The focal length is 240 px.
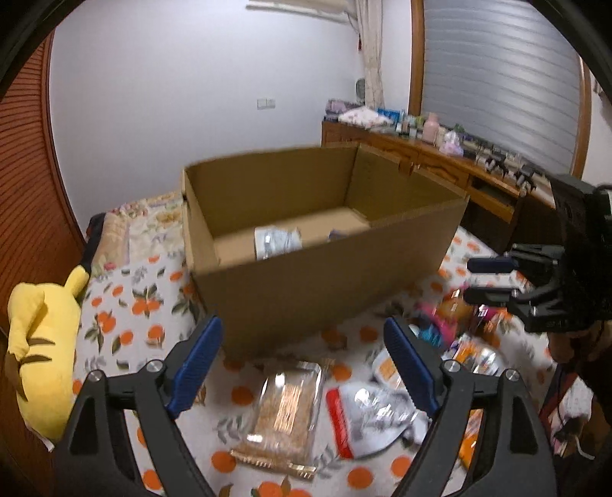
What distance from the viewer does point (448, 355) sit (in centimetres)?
20.0

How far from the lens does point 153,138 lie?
1.434 m

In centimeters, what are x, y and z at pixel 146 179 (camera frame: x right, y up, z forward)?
(-133.0, 62.4, 158.9)

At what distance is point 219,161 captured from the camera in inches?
11.99

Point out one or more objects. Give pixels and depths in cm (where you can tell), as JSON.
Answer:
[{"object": "silver packet", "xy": [277, 241], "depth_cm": 32.6}, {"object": "wooden cabinet", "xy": [459, 172], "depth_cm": 111.0}, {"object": "yellow plush toy", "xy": [42, 344]}, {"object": "open cardboard box", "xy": [325, 249], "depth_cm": 15.5}, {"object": "orange-patterned bedspread", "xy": [126, 306], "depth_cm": 23.8}]

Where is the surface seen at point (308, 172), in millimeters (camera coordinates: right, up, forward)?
(7, 137, 382)

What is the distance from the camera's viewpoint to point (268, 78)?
160.1 centimetres

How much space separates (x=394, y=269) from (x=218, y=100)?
6.517 feet

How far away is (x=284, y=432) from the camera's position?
0.137m

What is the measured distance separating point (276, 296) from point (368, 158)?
0.319 meters

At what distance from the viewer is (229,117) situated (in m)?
1.676

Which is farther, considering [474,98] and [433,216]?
[474,98]

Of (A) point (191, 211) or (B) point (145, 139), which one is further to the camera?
(B) point (145, 139)

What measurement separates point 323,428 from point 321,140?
8.027ft

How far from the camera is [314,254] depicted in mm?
153

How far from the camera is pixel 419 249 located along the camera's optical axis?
0.232 m

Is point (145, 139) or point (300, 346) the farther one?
point (145, 139)

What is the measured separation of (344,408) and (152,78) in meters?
2.122
